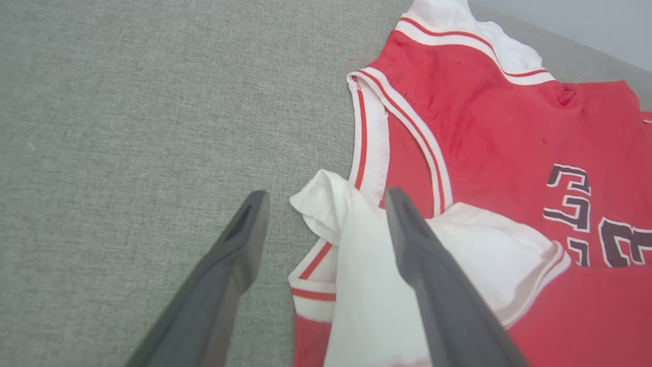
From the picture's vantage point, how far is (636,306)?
7.69 inches

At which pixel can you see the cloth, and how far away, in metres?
(325, 194), 0.165 metres

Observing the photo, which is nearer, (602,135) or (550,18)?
(602,135)

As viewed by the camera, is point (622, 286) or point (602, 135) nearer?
point (622, 286)

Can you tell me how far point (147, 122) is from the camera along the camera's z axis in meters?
0.169

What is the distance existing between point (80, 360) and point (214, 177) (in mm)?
97

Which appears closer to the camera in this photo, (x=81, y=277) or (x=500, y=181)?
(x=81, y=277)

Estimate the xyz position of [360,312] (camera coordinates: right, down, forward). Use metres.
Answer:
(0.016, 0.058, 0.134)

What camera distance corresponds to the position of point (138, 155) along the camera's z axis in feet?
0.527

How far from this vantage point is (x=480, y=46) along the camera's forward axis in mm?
223

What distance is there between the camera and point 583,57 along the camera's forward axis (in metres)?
0.330

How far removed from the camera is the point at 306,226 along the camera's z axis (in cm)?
16.4

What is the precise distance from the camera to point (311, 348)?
0.141 m

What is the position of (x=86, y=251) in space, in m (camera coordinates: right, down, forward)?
(-0.110, 0.031, 0.139)

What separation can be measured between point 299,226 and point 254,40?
0.142m

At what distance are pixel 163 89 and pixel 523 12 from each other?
60.1 centimetres

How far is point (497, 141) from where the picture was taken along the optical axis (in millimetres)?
205

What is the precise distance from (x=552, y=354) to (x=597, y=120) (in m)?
0.217
